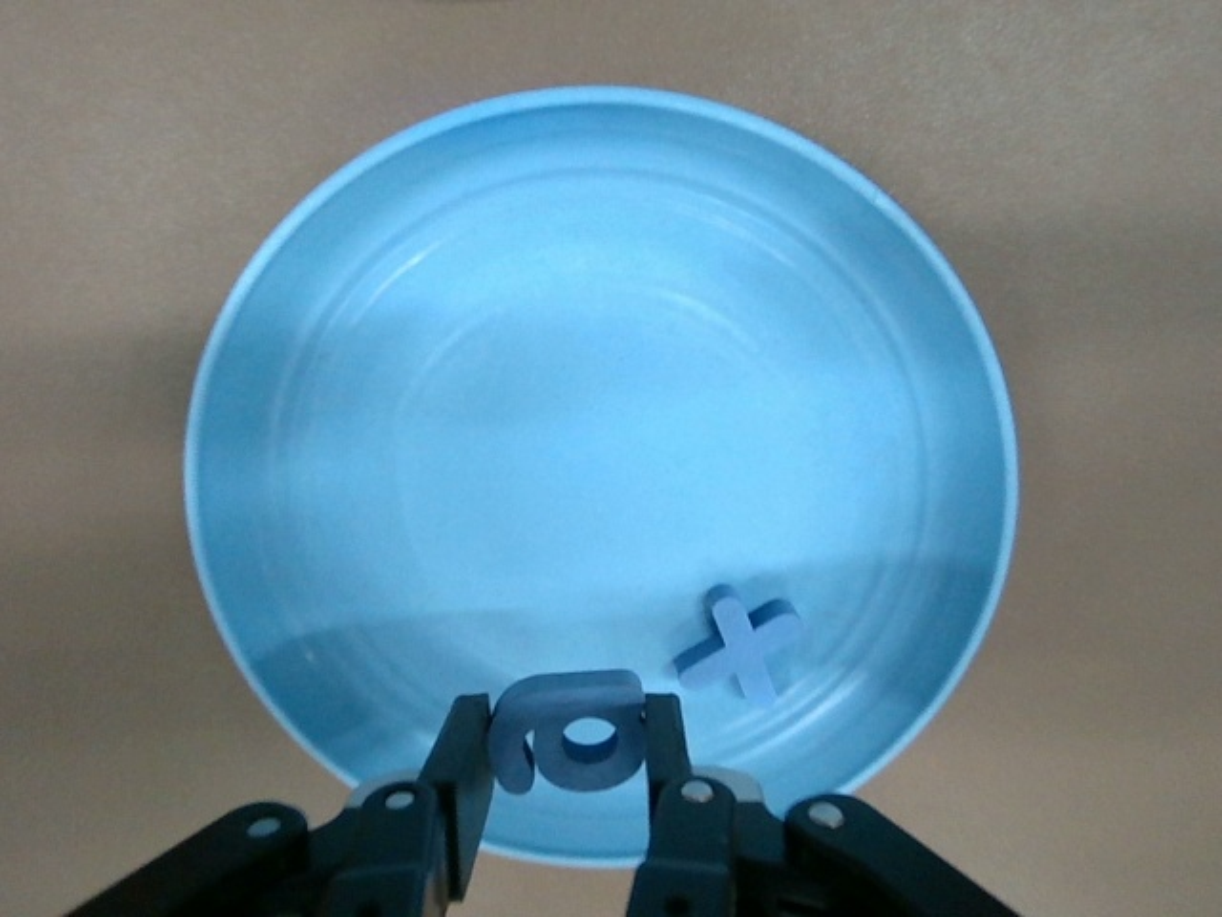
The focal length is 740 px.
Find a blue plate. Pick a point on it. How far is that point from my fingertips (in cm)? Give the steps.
Where the fingertips would meet: pixel (566, 730), depth ≈ 16.4 cm
Blue plate: pixel (382, 480), depth ≈ 19.4 cm
Forward = object depth - fingertip depth = 19.4 - 16.4 = 3.0 cm
Right of the fingertips ≈ -5.0 cm
Down from the fingertips ≈ -5.5 cm
Distance = sqrt(forward^2 + right^2 + down^2) = sqrt(3.0^2 + (-5.0)^2 + (-5.5)^2) = 8.0 cm
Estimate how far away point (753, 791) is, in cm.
12.9
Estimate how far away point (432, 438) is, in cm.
19.2
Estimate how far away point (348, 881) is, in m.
0.090
